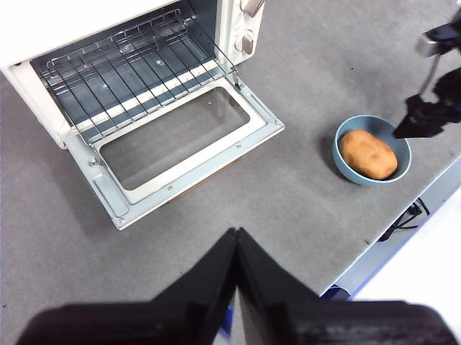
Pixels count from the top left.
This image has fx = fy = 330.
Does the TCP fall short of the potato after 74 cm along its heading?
No
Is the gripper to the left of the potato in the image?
Yes
